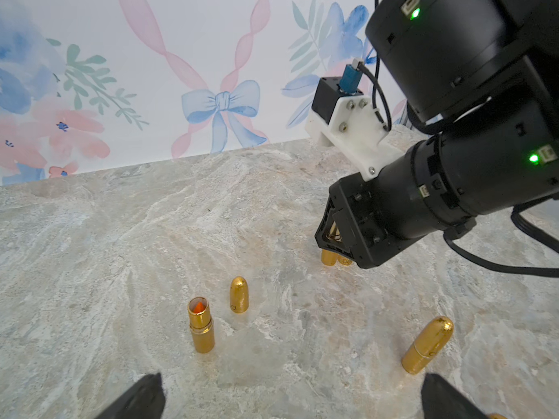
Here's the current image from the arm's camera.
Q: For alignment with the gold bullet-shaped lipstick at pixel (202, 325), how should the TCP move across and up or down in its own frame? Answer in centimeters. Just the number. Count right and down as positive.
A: [-7.5, 8.1]
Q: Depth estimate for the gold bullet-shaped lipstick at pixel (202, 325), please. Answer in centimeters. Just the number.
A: 22.6
